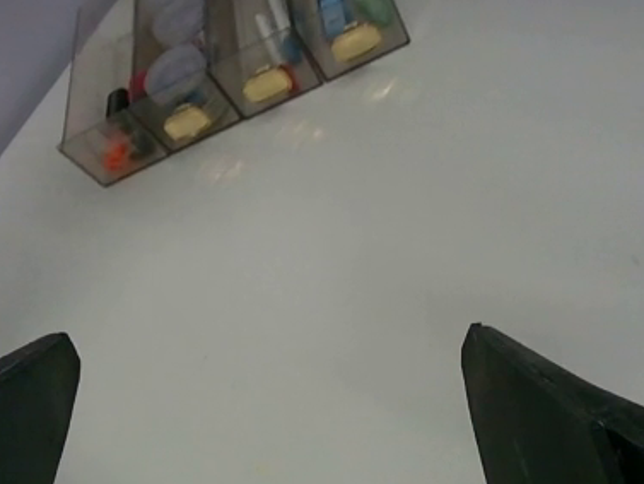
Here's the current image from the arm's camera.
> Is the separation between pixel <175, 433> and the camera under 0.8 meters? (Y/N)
Y.
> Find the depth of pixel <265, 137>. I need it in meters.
Approximately 0.573 meters.
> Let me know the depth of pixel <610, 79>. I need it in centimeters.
Approximately 45.8 centimeters.
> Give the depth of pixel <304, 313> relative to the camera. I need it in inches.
Approximately 18.3 inches.
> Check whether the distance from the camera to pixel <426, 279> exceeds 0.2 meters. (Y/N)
Y.
